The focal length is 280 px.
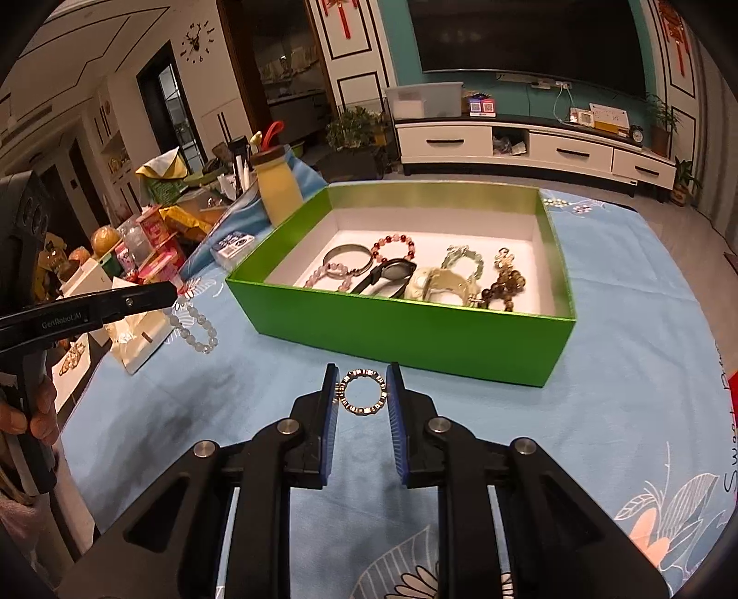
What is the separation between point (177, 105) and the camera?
8.168ft

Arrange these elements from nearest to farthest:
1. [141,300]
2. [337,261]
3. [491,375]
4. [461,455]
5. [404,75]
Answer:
[461,455], [141,300], [491,375], [337,261], [404,75]

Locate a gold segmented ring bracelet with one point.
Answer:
[362,392]

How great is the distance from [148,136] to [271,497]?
429.6 cm

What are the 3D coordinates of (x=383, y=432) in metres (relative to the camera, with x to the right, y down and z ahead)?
(0.013, 0.093, 0.184)

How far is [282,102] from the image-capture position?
8.417ft

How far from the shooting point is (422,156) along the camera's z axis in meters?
1.657

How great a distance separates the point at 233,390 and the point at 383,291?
0.178 meters

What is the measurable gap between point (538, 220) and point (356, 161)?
162.7cm

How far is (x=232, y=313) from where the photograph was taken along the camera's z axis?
319 millimetres

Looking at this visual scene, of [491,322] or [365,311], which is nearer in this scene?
[491,322]

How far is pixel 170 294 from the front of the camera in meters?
0.168

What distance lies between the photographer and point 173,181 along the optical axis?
1.802 ft

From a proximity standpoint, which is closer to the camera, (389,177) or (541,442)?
(541,442)

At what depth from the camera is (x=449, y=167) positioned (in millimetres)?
1667

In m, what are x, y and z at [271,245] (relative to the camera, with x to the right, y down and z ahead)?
(-0.100, -0.059, 0.291)

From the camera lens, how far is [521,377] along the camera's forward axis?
176 millimetres

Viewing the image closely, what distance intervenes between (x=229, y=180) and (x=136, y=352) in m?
0.381
